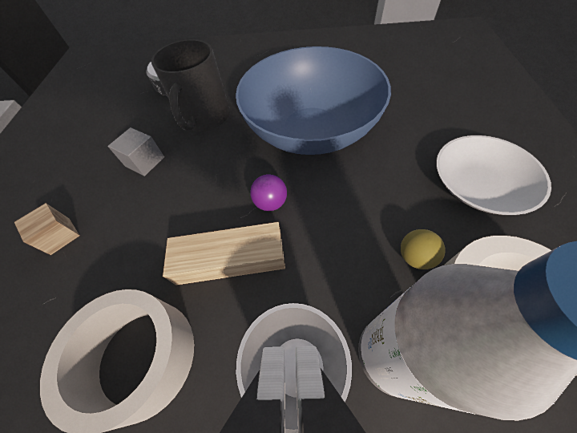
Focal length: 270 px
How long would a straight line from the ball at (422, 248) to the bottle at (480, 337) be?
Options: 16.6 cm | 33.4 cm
16.6 cm
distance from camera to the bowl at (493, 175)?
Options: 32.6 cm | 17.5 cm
32.6 cm
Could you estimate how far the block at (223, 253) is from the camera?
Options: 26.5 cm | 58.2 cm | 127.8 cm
26.5 cm
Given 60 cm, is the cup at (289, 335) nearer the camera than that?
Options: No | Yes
Yes
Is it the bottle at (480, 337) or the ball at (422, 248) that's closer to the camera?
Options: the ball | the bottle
the bottle
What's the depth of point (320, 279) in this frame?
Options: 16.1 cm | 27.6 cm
27.6 cm
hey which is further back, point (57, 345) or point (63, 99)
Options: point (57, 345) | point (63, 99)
point (63, 99)
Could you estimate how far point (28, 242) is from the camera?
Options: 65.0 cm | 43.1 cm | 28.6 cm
28.6 cm
